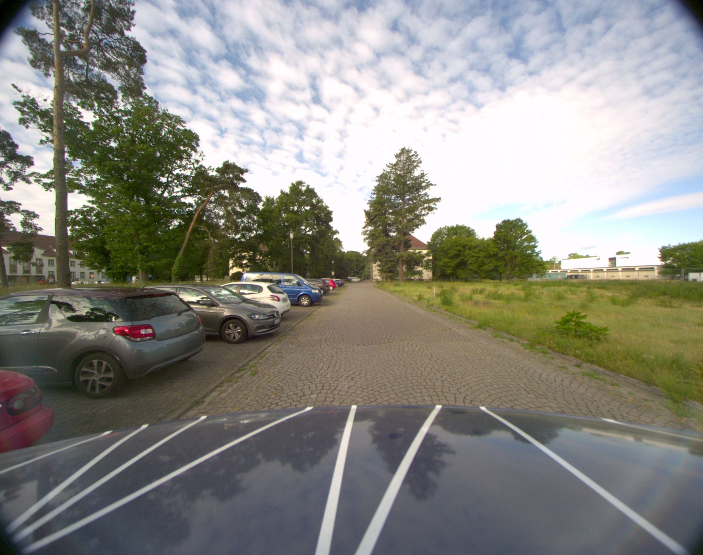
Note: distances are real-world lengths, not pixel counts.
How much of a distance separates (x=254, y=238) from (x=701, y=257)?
132012 mm

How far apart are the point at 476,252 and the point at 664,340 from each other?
171 feet

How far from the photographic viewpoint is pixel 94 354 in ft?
10.7

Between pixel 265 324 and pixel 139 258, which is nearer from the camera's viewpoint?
pixel 265 324

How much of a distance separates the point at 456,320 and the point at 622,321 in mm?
5529

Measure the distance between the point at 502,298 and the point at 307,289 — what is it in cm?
1146

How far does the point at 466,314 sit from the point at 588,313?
16.1ft

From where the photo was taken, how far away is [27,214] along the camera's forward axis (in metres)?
34.4

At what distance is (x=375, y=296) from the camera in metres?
21.9

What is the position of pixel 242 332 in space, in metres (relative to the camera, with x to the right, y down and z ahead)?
(-2.64, 1.32, 6.09)

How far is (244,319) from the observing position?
20.1 feet

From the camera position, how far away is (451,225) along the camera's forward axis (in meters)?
78.5

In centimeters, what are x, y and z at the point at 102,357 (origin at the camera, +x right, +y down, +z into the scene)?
(-317, 103, 323)

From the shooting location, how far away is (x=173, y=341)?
3.95 metres

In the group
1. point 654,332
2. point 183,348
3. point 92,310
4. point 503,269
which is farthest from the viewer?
point 503,269

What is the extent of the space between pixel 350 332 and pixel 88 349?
566 centimetres

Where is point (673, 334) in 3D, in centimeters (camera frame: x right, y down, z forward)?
(876, 155, 664)

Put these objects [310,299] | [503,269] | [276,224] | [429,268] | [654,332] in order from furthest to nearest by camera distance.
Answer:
1. [429,268]
2. [276,224]
3. [503,269]
4. [310,299]
5. [654,332]

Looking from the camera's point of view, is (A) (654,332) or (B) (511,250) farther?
(B) (511,250)

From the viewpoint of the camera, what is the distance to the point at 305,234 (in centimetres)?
6139

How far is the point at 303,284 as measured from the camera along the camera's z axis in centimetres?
1444

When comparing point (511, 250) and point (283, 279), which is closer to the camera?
point (283, 279)

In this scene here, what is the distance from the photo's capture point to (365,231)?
195ft
